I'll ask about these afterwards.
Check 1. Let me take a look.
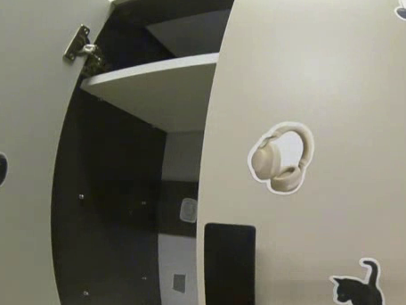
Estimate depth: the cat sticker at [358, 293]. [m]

about 0.147 meters

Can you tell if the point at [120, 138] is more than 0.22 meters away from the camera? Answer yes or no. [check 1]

yes

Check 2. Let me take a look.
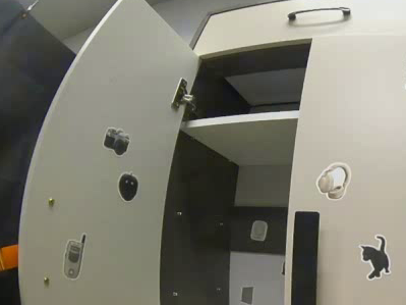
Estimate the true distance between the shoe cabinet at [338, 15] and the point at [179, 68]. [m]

about 0.307 meters

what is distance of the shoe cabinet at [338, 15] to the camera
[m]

about 0.528 meters

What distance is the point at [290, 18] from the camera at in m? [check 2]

about 0.576 meters

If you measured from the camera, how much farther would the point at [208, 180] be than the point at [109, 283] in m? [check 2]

about 0.280 meters

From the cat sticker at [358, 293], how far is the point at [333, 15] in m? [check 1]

about 0.267 meters

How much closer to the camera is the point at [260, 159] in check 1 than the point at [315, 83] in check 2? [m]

0.271 meters

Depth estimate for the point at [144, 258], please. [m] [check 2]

about 0.501 meters

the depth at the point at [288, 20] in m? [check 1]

about 0.232 meters

